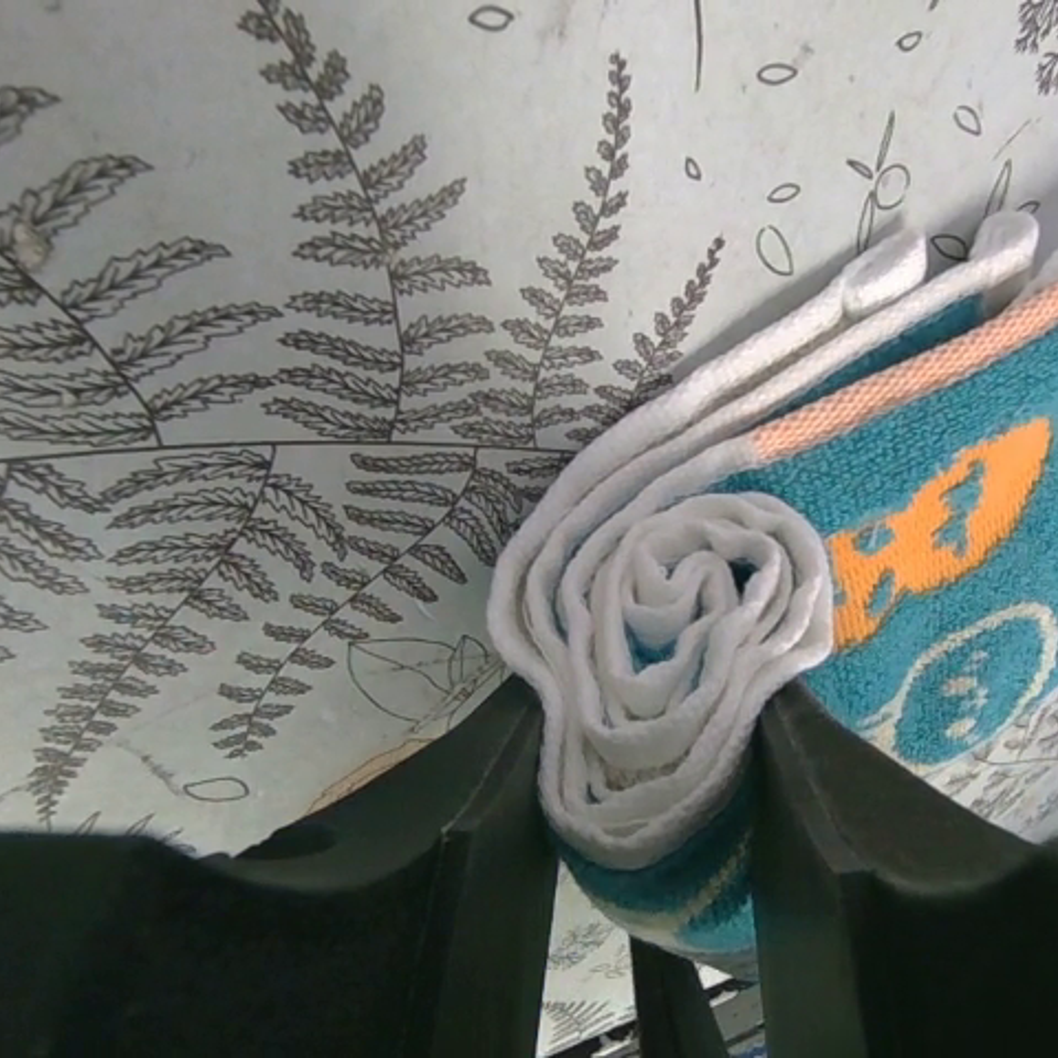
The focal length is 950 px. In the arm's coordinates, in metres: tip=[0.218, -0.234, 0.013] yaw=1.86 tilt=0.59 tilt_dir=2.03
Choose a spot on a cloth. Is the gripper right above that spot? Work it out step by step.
Cloth: at (849, 519)
Spot straight below the gripper: (613, 612)
Error right in the image ≈ 0.036 m
Error up in the image ≈ 0.014 m
Image right, in the arm's axes = (cos(yaw), sin(yaw)) = (cos(1.86), sin(1.86)) = (-0.285, 0.958)
Image up, in the arm's axes = (-sin(yaw), cos(yaw)) = (-0.958, -0.285)
Move = error right · image right + error up · image up = 0.036 · (-0.285, 0.958) + 0.014 · (-0.958, -0.285) = (-0.024, 0.030) m
New position = tip + move = (0.218, -0.234) + (-0.024, 0.030) = (0.194, -0.204) m
Length of the move = √((-0.024)² + 0.030²) = 0.038 m
Lined up (within 0.02 m)? 0.038 ≥ 0.02, so no
